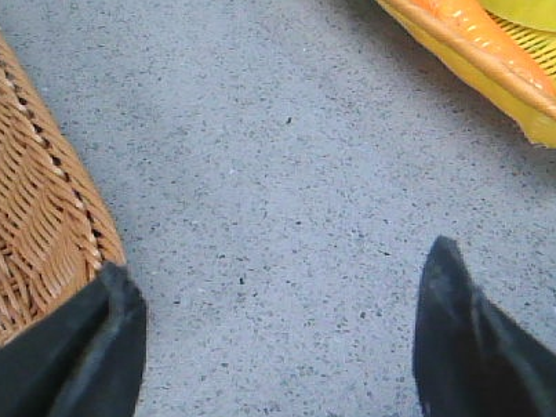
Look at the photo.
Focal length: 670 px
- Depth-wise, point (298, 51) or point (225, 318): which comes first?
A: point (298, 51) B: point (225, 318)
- B
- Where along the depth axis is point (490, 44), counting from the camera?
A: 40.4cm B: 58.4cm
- A
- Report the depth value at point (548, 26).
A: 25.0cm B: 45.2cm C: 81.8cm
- B
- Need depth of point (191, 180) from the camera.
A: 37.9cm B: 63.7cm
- A
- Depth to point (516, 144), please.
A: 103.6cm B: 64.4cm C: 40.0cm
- C
